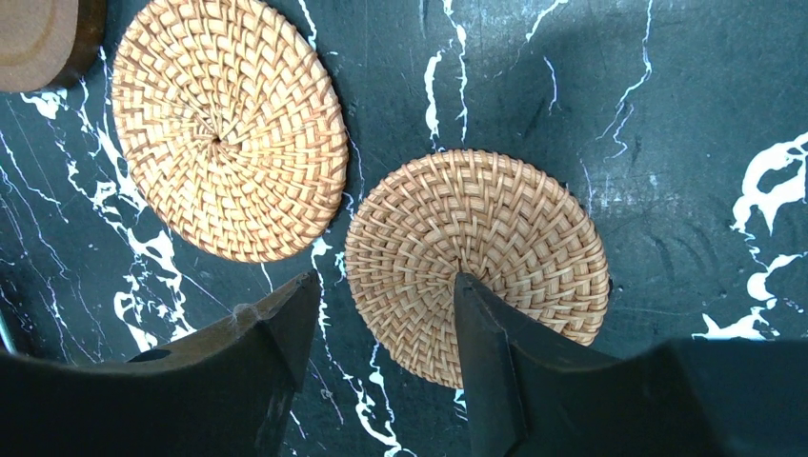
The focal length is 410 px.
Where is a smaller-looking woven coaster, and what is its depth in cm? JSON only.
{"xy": [467, 213], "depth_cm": 13.8}
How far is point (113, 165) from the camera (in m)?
0.192
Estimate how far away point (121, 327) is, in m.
0.235
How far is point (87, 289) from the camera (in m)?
0.231
